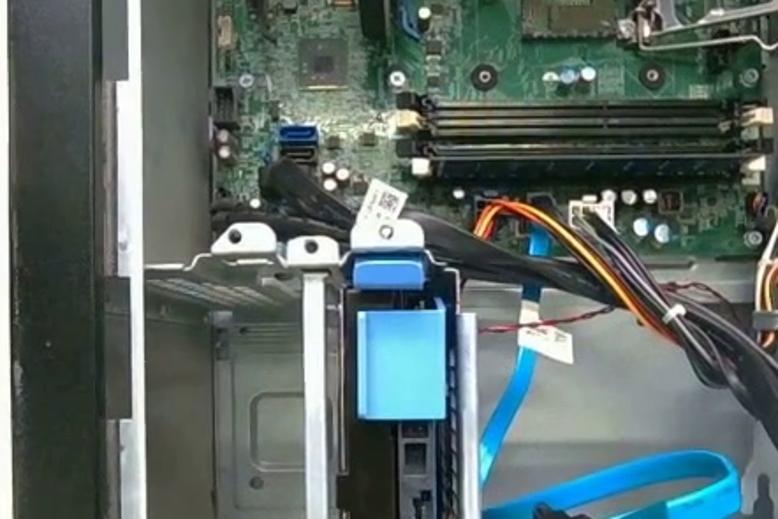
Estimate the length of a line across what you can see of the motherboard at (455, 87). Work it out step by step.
Actual size: about 24.2 cm
Opposite edges: (213, 87), (763, 87)
Apparent size = 763 - 213 = 550 px
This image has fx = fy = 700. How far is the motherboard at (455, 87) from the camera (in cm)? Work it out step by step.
Distance = focal length * actual size / apparent size = 700 * 24.2 / 550 = 30.8 cm
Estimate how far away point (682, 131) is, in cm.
29.9
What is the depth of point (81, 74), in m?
0.151
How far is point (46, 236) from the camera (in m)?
0.150
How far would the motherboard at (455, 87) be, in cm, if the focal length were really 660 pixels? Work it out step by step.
Distance = focal length * actual size / apparent size = 660 * 24.2 / 550 = 29.0 cm
